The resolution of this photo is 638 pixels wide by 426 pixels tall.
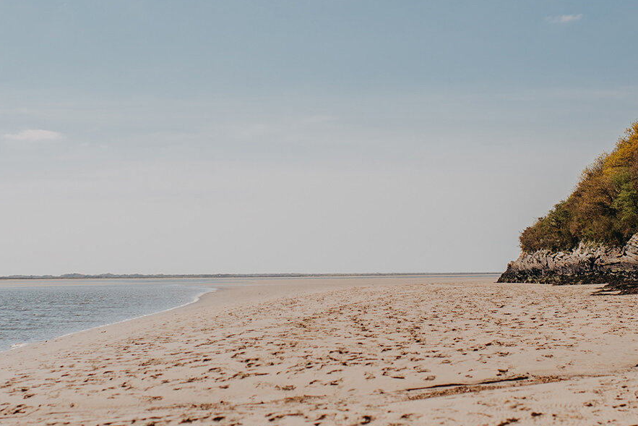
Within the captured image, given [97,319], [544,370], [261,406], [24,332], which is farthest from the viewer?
[97,319]

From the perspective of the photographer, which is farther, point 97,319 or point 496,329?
point 97,319

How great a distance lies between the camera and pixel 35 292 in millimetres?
72258

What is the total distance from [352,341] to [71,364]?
6.91 meters

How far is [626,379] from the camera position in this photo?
8.60 metres

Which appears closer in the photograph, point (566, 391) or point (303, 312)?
point (566, 391)

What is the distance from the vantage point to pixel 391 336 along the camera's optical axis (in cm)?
1447

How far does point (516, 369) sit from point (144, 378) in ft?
22.9

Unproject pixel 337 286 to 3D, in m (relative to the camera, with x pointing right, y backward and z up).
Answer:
(2.17, -63.09, -8.66)

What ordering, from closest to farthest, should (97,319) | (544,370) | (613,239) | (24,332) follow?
(544,370), (24,332), (97,319), (613,239)

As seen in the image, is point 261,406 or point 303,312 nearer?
point 261,406

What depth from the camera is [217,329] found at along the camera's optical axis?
17963 millimetres

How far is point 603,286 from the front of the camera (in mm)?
34983

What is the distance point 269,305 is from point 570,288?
21119mm

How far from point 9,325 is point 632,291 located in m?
31.7

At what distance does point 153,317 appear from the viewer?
26617mm

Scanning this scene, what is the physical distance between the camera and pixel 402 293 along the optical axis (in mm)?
35718

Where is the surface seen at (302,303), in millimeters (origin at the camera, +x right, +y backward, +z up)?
(-942, -29168, -4954)

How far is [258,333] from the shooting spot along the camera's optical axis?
16187 mm

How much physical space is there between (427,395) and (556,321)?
10226 mm

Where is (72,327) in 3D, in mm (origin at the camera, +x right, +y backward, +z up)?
(-11217, -24055, -5181)

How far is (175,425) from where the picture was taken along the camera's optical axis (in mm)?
7017

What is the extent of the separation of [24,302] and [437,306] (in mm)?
38612
